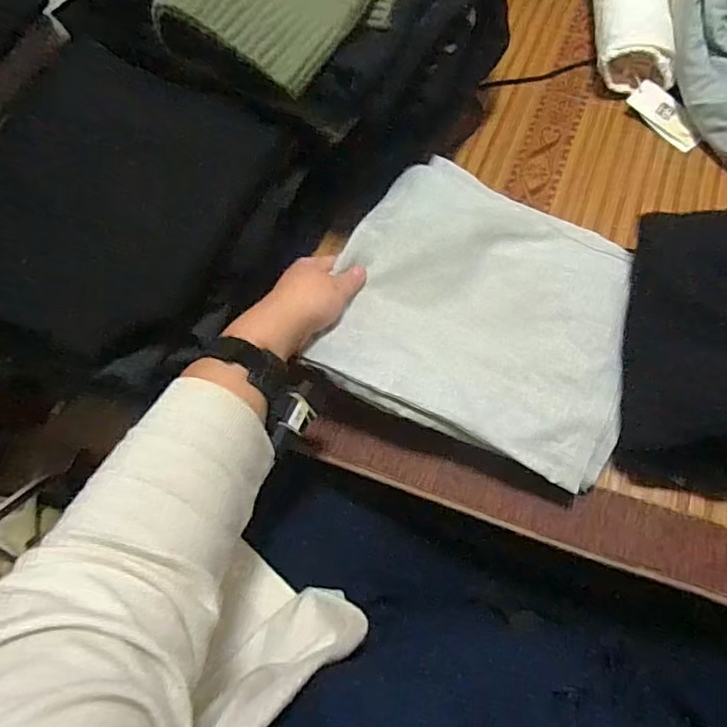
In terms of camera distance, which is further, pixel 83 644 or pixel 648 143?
pixel 648 143

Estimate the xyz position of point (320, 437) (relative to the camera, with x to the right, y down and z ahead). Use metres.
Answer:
(-0.038, 0.071, 0.548)

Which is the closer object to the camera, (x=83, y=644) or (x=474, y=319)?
(x=83, y=644)

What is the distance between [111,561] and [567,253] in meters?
0.494

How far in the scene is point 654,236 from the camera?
0.519 meters

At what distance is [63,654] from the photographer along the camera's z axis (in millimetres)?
282

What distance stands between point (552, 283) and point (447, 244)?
0.122 meters

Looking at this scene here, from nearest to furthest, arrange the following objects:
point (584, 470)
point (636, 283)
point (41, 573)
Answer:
point (41, 573) < point (584, 470) < point (636, 283)

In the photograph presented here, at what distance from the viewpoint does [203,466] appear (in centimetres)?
39.4

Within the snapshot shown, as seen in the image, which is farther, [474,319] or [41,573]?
[474,319]

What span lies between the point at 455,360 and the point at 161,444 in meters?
0.272

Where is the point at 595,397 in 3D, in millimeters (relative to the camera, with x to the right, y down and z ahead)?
(224, 32, 505)

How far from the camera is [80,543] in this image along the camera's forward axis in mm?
346

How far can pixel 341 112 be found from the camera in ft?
1.811

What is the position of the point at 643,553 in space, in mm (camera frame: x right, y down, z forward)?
(254, 171, 475)

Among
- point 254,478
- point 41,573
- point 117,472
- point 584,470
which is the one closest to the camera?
point 41,573

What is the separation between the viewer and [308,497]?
525 mm

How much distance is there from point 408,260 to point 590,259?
199 millimetres

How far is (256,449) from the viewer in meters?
0.428

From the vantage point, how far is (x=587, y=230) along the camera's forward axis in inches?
23.99

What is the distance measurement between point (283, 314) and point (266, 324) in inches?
0.67

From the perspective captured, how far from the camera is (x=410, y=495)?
1.728 feet

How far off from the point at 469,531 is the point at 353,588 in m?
0.115
